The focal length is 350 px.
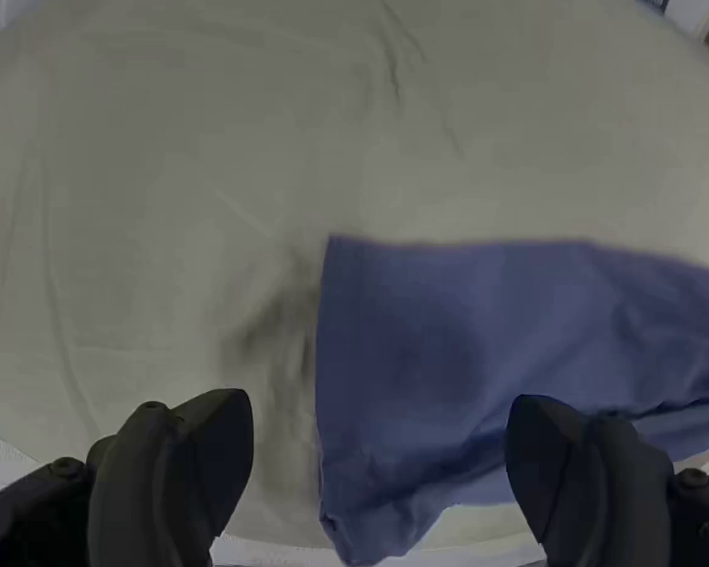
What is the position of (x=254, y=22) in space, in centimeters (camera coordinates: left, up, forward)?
(11.6, 27.8, 29.6)

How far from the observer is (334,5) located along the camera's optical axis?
317mm

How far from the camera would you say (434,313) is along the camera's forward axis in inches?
7.77

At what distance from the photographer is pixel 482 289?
0.205m

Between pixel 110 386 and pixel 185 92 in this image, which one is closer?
pixel 110 386

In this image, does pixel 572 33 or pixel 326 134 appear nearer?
pixel 326 134

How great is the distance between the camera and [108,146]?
232 millimetres

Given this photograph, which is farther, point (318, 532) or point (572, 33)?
point (572, 33)

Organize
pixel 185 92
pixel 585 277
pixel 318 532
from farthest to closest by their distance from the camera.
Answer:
pixel 185 92 → pixel 585 277 → pixel 318 532

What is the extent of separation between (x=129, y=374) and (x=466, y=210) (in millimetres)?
242

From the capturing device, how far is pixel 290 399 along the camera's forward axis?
0.596 feet

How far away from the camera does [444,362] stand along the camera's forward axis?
0.610 ft

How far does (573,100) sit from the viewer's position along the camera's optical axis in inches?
11.24

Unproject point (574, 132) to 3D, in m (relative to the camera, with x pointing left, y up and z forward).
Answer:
(-0.211, 0.142, 0.268)

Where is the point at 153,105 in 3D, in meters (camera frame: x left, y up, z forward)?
(0.180, 0.150, 0.248)

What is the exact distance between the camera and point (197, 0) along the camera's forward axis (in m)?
0.320

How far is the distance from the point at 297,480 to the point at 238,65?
327mm

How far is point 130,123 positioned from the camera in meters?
0.240

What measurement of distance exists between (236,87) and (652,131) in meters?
0.468

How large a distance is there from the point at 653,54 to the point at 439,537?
0.812 metres

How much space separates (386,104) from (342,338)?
19.1 centimetres

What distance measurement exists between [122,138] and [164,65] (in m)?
0.099

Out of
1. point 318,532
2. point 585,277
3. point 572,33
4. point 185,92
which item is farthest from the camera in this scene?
point 572,33
